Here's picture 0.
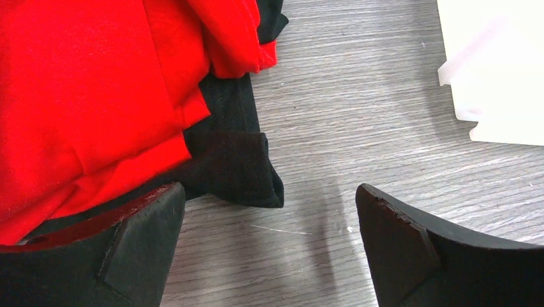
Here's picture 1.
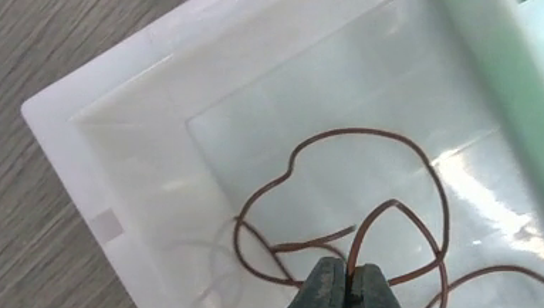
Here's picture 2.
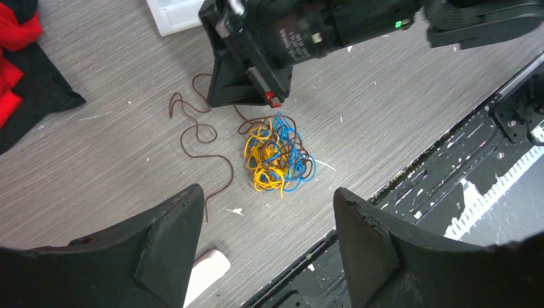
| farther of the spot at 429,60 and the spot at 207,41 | the spot at 429,60 |
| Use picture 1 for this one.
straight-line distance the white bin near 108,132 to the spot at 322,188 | 8.3 centimeters |
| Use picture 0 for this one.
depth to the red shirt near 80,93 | 11.8 centimeters |
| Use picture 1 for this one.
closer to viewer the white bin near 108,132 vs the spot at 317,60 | the white bin near 108,132 |
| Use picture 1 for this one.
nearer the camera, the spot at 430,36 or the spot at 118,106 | the spot at 118,106 |
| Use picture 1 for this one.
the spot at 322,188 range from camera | 21.7 centimeters |
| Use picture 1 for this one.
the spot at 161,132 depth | 19.0 centimeters |
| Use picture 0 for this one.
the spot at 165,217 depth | 12.1 centimeters |
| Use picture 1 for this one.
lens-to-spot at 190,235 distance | 18.0 centimeters |
